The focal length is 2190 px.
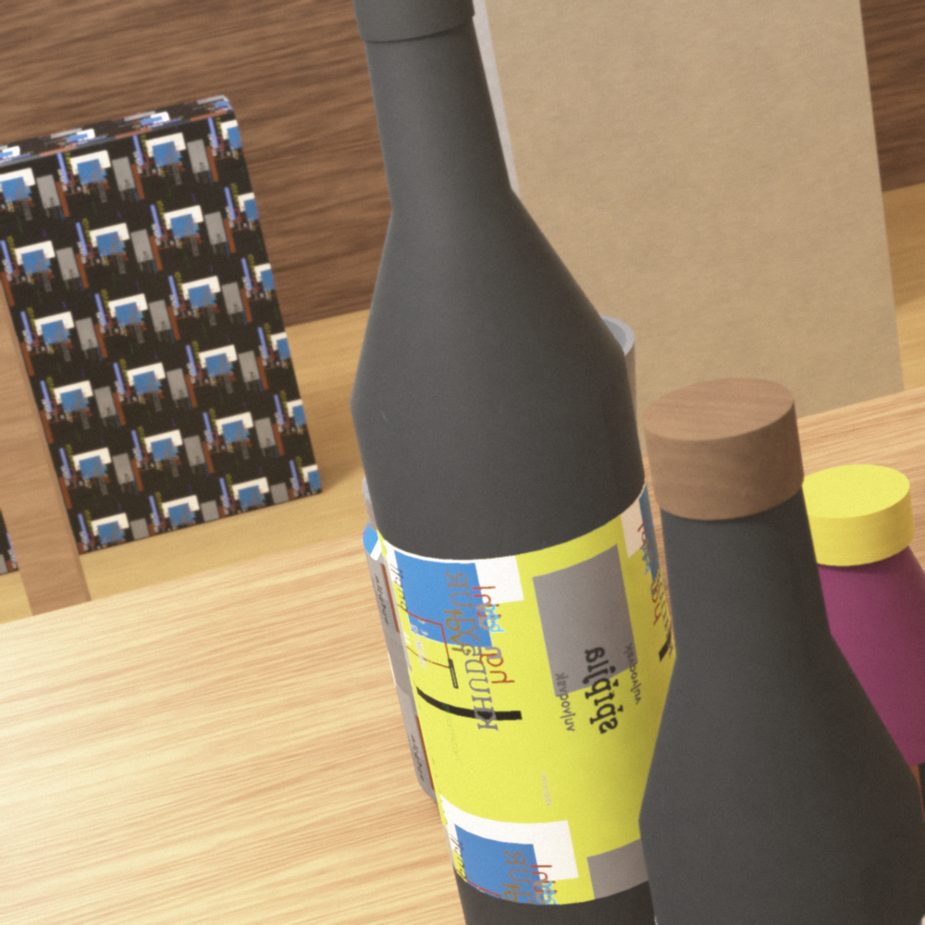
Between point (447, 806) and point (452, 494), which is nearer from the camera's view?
point (452, 494)

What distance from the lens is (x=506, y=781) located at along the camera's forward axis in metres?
0.604

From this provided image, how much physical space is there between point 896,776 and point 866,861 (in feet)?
0.067

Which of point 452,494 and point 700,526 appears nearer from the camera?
point 700,526

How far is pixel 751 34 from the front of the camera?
7.248ft

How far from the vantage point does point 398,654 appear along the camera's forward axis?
725 millimetres

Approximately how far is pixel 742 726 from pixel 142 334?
2816 millimetres

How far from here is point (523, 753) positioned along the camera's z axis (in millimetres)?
599

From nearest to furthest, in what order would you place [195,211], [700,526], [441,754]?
[700,526] → [441,754] → [195,211]

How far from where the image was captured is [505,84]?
7.140 feet

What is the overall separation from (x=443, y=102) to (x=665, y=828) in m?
0.198

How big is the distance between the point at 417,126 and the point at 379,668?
13.48 inches

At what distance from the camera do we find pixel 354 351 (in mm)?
3904

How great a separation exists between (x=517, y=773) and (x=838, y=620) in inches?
4.32

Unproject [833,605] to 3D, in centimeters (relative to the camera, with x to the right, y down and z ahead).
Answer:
(9.2, 3.5, 54.0)

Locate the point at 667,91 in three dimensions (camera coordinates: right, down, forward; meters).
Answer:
(0.207, -0.375, 2.212)

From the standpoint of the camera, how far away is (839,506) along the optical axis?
0.535 m

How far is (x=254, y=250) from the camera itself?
125.36 inches

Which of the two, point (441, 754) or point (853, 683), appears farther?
point (441, 754)

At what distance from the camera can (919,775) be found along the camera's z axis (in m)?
0.546

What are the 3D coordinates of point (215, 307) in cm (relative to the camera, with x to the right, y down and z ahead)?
(-36.1, -22.7, 320.3)

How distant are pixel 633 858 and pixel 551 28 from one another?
164.2cm

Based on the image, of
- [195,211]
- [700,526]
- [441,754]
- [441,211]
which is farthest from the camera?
[195,211]
